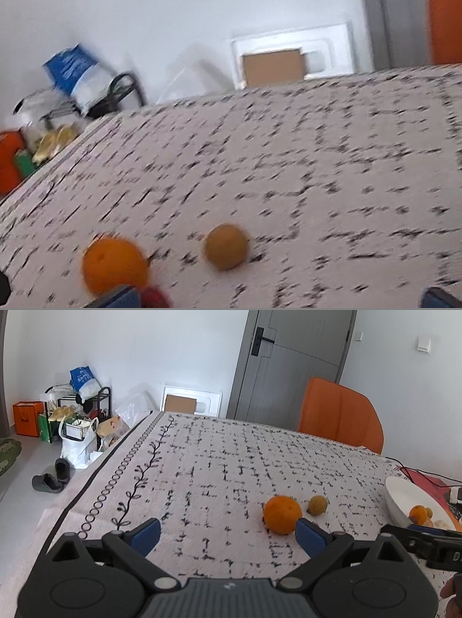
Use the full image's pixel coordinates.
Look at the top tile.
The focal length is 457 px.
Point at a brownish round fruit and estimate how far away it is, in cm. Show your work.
Pixel: (226, 246)
Edge pixels: (211, 265), (244, 229)
Size in pixels = sqrt((244 - 211)^2 + (265 - 229)^2) = 49 px
Physical size ≈ 2.8 cm
Distance = focal length * physical size / size in pixels = 457 * 2.8 / 49 = 26.1 cm
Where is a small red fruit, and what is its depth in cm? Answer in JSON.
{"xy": [157, 307], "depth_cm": 22.4}
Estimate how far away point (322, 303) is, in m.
0.22
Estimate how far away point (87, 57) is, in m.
1.88
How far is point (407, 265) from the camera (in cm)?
23.3
